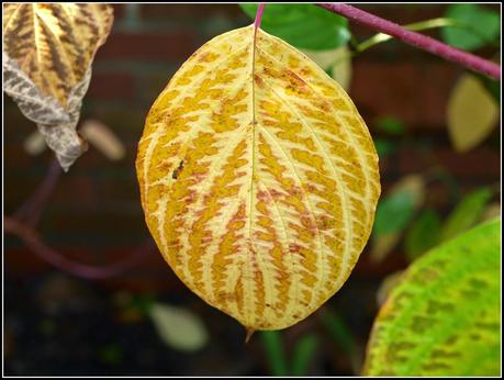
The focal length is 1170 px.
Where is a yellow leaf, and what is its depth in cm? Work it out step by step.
Location: (257, 179)
Opposite edges: (231, 32), (283, 326)
Size in pixels = √((283 - 231)² + (326 - 32)²) = 299 px
Real size ≈ 8.0 cm
Depth = focal length · real size / size in pixels = 1170 · 8.0 / 299 = 31.3 cm
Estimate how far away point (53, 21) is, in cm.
33.1
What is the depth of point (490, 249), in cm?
35.5
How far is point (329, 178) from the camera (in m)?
0.312
